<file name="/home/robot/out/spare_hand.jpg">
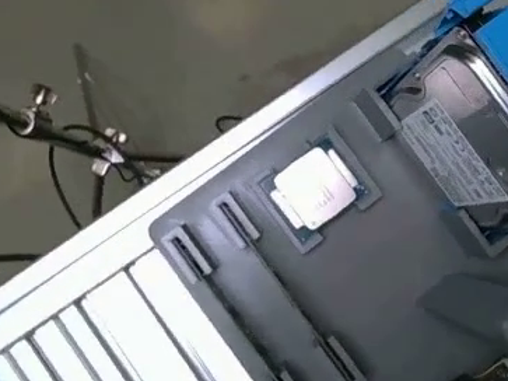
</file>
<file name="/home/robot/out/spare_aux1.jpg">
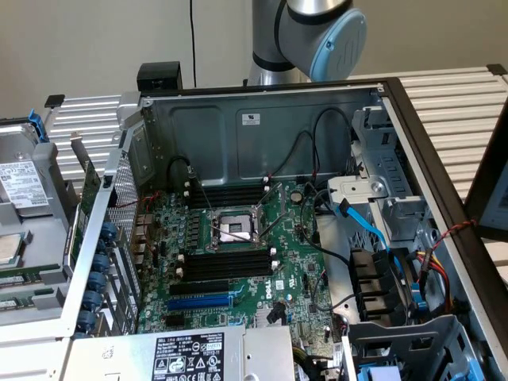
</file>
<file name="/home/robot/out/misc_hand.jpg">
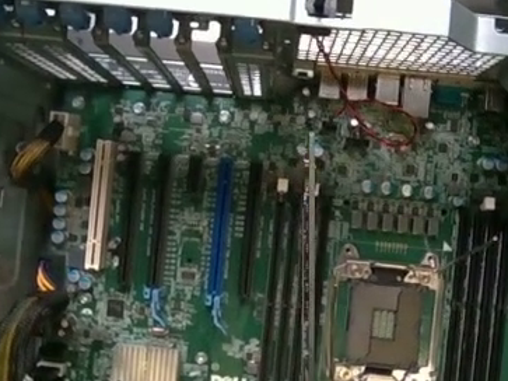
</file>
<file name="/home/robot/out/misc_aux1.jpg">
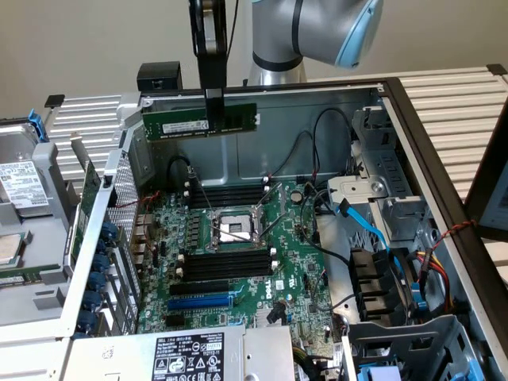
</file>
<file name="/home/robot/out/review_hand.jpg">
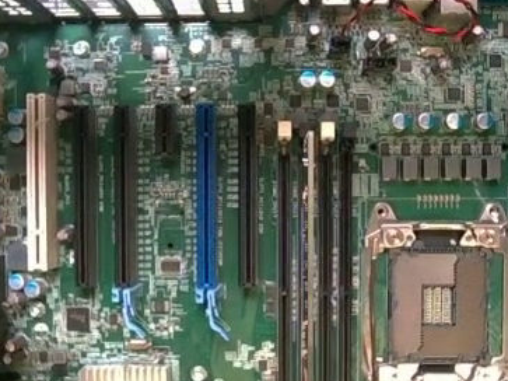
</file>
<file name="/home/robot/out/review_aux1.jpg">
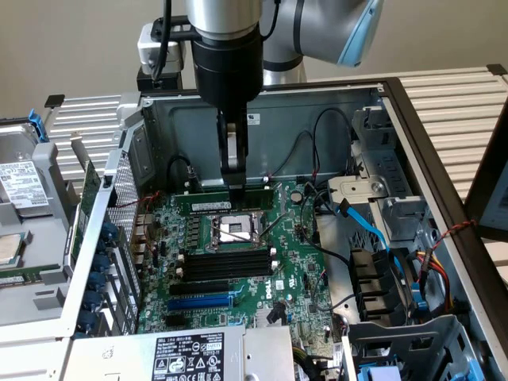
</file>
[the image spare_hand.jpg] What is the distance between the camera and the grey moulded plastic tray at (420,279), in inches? 14.0 inches
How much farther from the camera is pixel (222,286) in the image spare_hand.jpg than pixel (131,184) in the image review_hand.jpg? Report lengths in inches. 3.1 inches
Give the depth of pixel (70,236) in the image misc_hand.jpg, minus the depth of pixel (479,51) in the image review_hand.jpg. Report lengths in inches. 4.0 inches
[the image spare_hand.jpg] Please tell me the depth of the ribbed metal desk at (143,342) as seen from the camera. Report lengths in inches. 14.3 inches
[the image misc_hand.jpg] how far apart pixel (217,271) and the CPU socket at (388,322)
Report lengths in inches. 4.8 inches
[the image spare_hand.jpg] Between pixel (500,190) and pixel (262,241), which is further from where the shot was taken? pixel (262,241)
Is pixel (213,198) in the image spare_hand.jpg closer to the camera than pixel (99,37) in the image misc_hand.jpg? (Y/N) N
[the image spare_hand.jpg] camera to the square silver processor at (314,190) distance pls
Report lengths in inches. 13.7 inches
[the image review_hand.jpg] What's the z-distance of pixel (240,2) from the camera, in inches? 10.0 inches
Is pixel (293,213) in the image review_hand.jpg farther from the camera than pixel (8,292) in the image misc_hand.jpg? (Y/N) N
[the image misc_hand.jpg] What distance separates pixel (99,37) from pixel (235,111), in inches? 5.0 inches
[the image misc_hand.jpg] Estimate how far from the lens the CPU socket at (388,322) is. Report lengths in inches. 14.5 inches
